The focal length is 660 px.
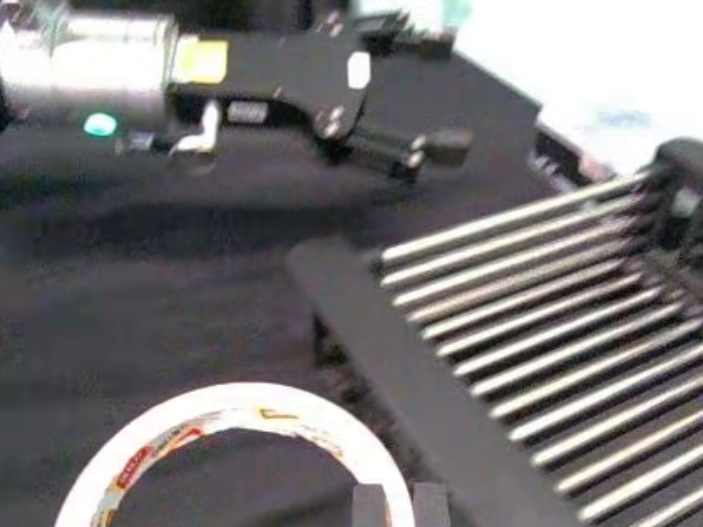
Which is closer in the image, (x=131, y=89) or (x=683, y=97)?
(x=131, y=89)

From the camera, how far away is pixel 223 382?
1.141 ft

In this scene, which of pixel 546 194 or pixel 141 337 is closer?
pixel 141 337

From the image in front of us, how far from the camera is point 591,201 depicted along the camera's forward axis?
38.1 centimetres

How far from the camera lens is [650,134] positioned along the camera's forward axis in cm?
47.6

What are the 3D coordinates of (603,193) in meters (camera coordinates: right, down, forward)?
(0.145, -0.040, 0.377)

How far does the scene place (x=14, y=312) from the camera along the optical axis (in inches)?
15.70

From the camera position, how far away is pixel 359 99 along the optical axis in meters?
0.331

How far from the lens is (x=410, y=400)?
0.223 meters

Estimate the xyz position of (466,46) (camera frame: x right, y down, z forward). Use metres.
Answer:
(0.137, -0.259, 0.795)

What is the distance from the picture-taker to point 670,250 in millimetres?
412

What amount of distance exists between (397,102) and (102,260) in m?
0.325

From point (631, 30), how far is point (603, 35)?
3.6cm

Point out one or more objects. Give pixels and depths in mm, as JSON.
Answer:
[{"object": "white tape", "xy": [213, 512], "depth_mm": 284}]

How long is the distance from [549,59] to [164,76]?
44.7 centimetres

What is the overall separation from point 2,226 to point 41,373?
6.60 inches

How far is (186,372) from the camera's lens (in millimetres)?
354
